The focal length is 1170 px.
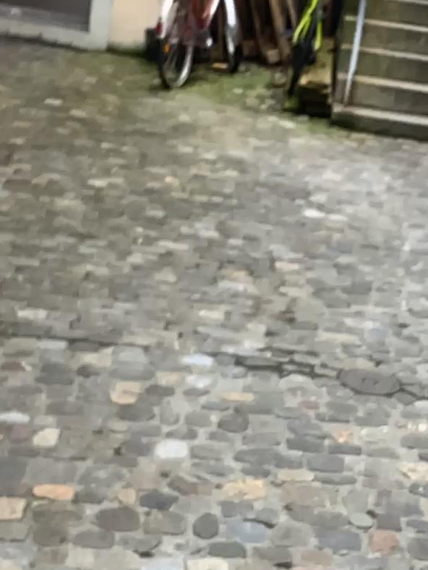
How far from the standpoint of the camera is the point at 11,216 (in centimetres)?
455

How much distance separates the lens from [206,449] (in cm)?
308

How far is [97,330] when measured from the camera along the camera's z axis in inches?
145

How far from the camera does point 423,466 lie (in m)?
3.10

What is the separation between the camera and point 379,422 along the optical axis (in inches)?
130

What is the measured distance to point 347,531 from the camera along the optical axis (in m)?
2.79

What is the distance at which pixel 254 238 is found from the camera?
4.67 meters

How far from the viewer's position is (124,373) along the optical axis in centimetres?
342
